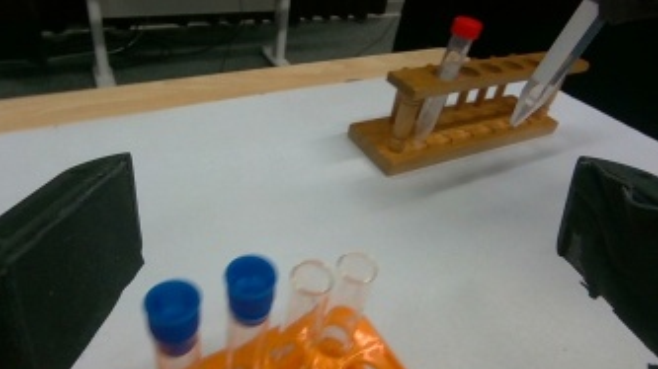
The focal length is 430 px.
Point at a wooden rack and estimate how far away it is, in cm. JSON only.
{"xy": [473, 129], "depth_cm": 44.0}
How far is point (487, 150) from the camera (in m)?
0.434
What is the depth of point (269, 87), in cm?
52.9
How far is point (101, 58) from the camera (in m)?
1.616
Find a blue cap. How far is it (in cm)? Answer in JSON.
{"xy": [251, 273], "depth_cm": 13.6}
